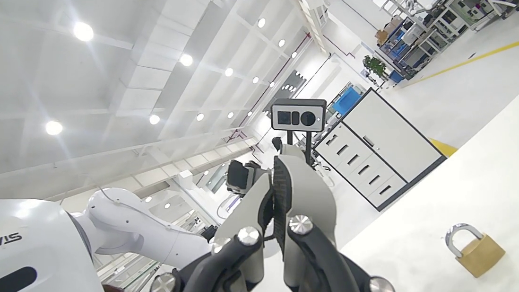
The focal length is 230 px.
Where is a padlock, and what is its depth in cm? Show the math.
Location: (479, 256)
Opposite edges: (458, 261), (484, 233)
Span in the image = sqrt((484 - 458)^2 + (261 - 233)^2) = 38 px
Physical span: about 4.2 cm
Depth = focal length * physical span / span in the image = 230 * 4.2 / 38 = 25.4 cm
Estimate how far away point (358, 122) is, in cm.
205.6
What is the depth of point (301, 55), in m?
6.870
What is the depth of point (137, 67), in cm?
354.9
